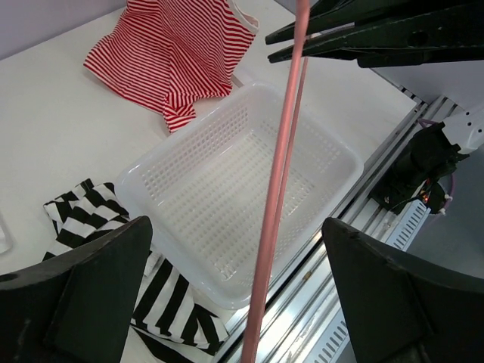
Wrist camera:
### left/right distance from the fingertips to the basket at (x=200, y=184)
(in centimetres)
Left by 8.0 cm.

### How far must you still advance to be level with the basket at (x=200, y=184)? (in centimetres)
27.7 cm.

